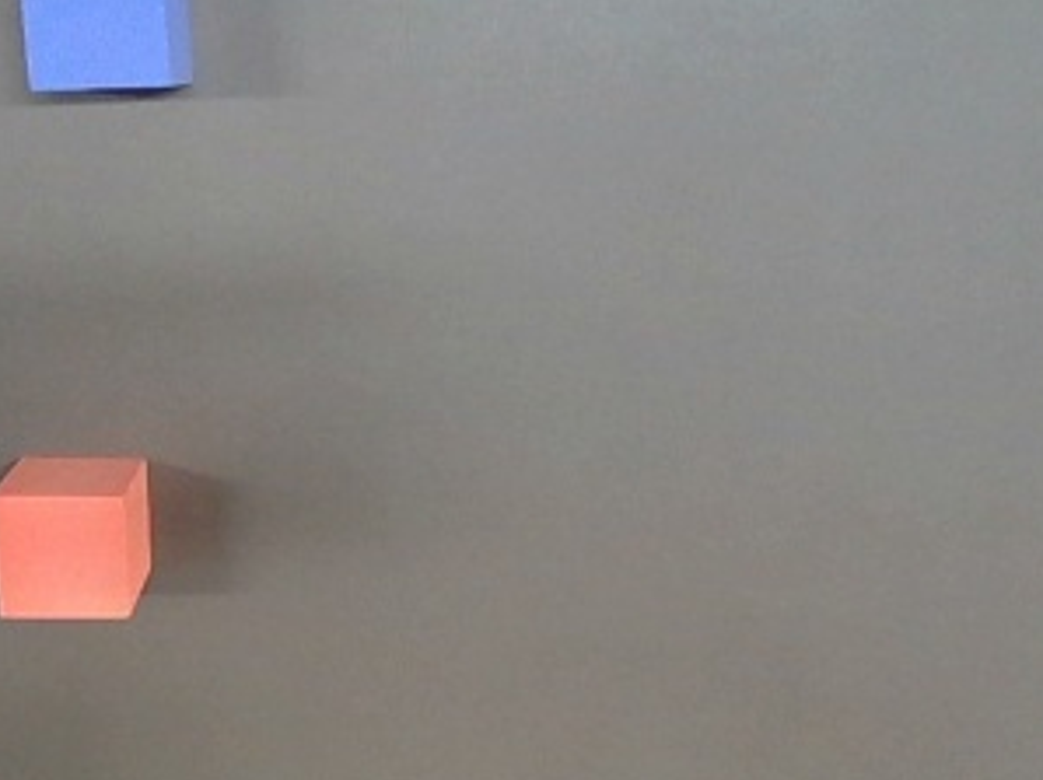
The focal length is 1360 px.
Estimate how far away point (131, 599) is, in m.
0.635
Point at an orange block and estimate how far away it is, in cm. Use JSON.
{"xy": [71, 515], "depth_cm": 62.1}
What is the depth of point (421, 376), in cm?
65.8
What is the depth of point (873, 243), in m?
0.640
